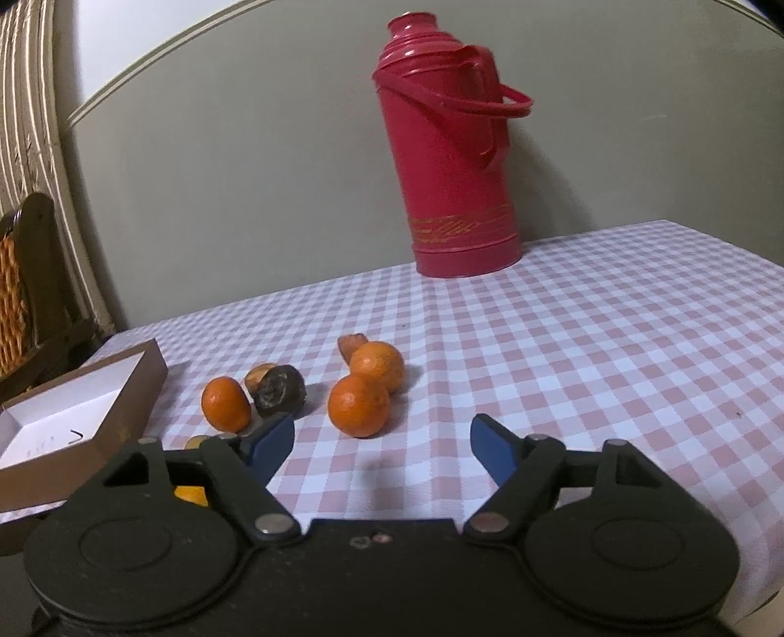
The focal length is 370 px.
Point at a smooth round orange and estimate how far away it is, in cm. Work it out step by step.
Position in the image: (357, 405)
Edges: (330, 392), (387, 418)
Apparent span = sqrt((387 - 330)^2 + (418 - 392)^2) = 63 px
Physical span ≈ 3.6 cm
Distance = focal length * physical span / apparent span = 370 * 3.6 / 63 = 21.1 cm
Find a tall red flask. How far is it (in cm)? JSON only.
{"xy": [434, 120], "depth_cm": 35.9}
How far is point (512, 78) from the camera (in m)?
0.44
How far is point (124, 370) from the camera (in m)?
0.36
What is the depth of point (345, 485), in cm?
18.0
